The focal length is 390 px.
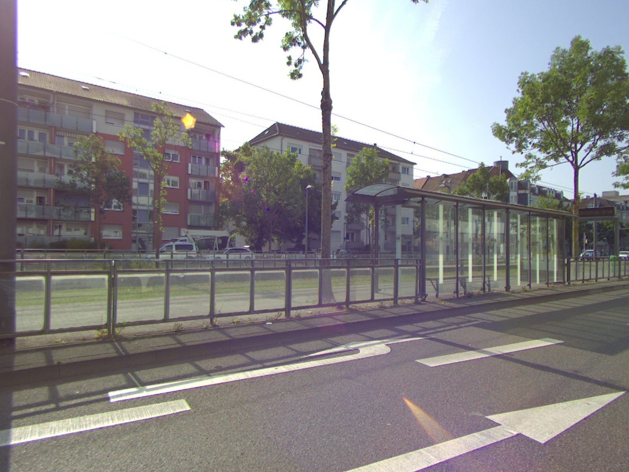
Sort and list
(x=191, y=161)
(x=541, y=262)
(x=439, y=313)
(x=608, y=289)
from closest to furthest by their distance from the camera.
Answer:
(x=439, y=313) < (x=608, y=289) < (x=541, y=262) < (x=191, y=161)

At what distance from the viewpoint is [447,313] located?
27.0 ft

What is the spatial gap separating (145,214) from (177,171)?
18.1 ft

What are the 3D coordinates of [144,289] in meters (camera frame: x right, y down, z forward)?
(-5.15, 1.54, 11.59)

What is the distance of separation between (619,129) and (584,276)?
5538 mm

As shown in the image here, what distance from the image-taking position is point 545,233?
14778 millimetres

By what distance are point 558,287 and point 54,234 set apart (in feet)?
121

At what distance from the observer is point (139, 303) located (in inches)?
279

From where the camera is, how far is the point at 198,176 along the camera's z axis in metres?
43.7

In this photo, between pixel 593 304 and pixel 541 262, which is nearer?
pixel 593 304

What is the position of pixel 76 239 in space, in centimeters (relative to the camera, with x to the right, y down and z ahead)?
(-2039, 26, 3262)

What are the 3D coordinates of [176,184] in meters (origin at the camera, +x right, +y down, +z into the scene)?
(-14.68, -5.28, 41.12)

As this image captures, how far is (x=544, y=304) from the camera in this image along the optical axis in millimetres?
9893

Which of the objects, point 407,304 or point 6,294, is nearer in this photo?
point 6,294

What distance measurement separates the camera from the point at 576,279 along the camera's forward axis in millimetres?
15144

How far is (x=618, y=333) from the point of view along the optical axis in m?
7.02

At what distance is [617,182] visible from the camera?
2550 centimetres

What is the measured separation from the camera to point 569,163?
55.9ft

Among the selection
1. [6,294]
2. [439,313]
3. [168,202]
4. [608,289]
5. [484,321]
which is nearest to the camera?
[6,294]

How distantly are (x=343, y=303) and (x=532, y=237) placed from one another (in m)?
10.7

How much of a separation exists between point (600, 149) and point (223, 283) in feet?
46.0

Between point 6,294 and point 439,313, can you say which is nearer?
point 6,294

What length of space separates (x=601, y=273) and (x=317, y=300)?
16526mm
